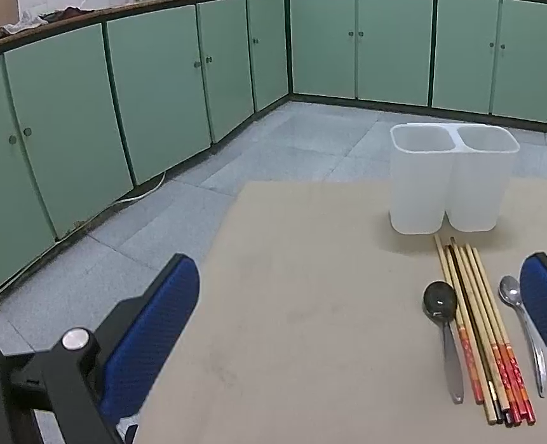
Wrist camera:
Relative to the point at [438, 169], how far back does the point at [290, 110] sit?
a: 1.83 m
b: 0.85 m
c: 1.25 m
a
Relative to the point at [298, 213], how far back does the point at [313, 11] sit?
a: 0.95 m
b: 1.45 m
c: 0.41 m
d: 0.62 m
b
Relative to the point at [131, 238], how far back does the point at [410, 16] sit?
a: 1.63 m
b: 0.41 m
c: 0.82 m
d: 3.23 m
b
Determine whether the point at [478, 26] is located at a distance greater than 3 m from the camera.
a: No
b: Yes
a
